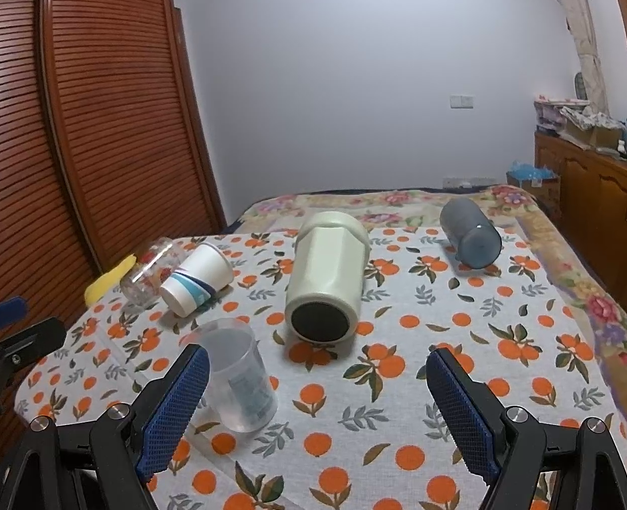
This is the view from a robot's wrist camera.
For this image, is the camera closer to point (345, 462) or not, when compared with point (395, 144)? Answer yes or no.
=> yes
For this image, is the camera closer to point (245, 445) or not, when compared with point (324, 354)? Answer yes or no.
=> yes
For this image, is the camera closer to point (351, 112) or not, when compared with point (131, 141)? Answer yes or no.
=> no
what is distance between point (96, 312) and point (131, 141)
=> 79.4 cm
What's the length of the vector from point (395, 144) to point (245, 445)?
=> 214.8 cm
